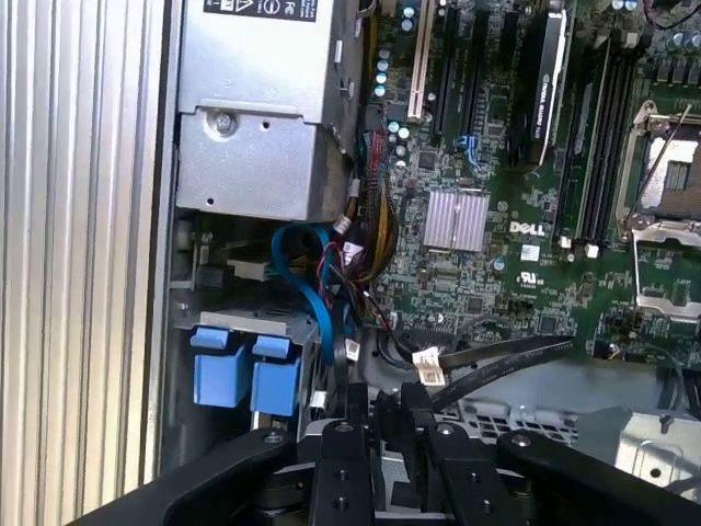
(1) Does the camera see pixel (405, 265) from a shorter distance than pixel (165, 359)?
(A) Yes
(B) No
Solution: B
(2) Does the camera see pixel (274, 44) from a shorter distance than pixel (571, 203)?
(A) No
(B) Yes
Solution: B
(3) Does the camera see pixel (356, 86) from a shorter distance than pixel (577, 406)?
(A) No
(B) Yes
Solution: B
(4) Please tell me the depth of pixel (600, 27) as seen from the camera.
(A) 0.29 m
(B) 0.19 m
Solution: A
(5) What's the spatial distance between pixel (577, 406) and pixel (571, 203)?
(A) 0.36 m
(B) 0.17 m
(C) 0.78 m
Solution: B
(6) Next, the distance between pixel (600, 27) and pixel (165, 359).
(A) 0.22 m
(B) 0.34 m
Solution: B
